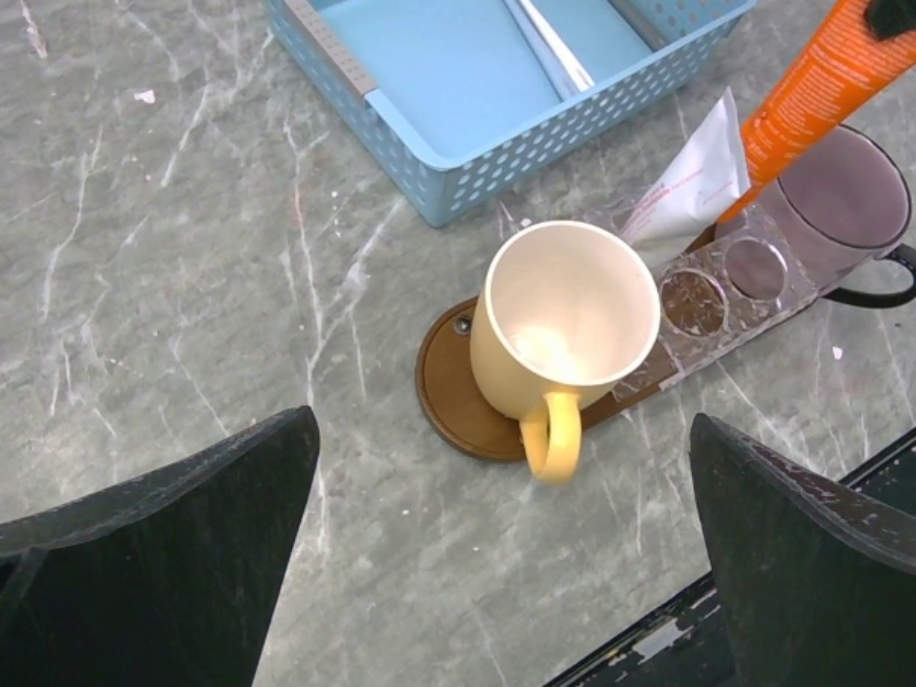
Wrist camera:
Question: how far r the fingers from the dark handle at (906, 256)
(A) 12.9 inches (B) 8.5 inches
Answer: (A) 12.9 inches

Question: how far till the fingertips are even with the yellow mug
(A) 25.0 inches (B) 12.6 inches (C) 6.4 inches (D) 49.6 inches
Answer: (C) 6.4 inches

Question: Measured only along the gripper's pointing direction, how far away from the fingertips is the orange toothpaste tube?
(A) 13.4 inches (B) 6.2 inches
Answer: (B) 6.2 inches

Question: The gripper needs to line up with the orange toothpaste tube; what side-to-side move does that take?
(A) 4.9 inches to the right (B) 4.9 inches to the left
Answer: (A) 4.9 inches to the right

